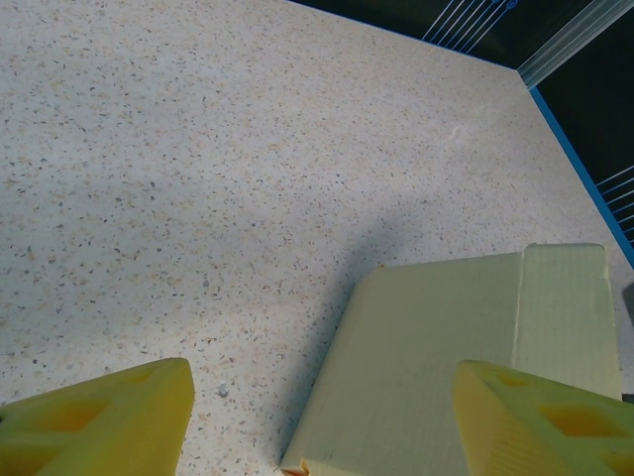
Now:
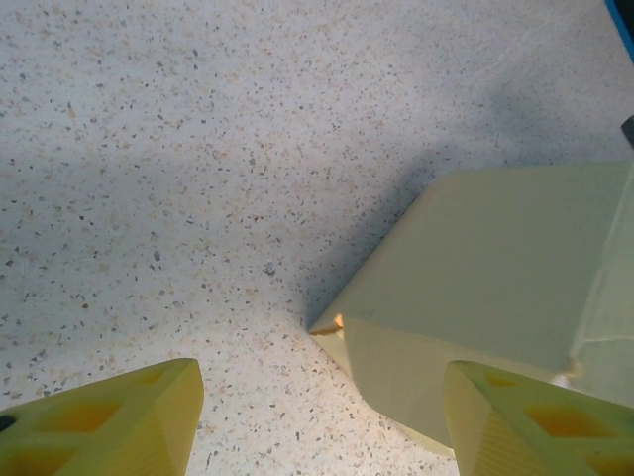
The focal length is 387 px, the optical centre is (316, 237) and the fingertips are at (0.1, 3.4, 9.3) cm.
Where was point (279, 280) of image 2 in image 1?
[232, 401]
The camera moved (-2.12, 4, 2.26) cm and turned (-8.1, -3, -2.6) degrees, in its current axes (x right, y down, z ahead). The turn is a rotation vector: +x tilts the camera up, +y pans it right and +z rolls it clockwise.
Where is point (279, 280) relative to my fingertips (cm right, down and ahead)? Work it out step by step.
Same point in image 1: (232, 401)
Lens distortion: small
Corrected for the turn = (232, 401) rotated by (8.1, 3, 2.6) degrees = (251, 335)
Parallax in y = 335 − 280 = 55 px
Pixels from centre = 335 − 237 = 98 px
Depth = (focal length × move down − pixels from centre × move ahead) ÷ parallax = (387 × 4 − 98 × 2.26) ÷ 55 = (1548 − 221.48) ÷ 55 = 1326.52 ÷ 55 = 24.1 cm
Right of the camera = (x − centre x) × depth ÷ focal length = (279 − 316) × 24.1 ÷ 387 = -2.3 cm
Down from the camera = (y − centre y) × depth ÷ focal length = (280 − 237) × 24.1 ÷ 387 = 2.7 cm
Offset = (right, down, depth) − fingertips = (-2.3, 2.7, 24.1) − (0.1, 3.4, 9.3) = (-2.4, -0.7, 14.8) cm
Is that point where the fingertips would close? no
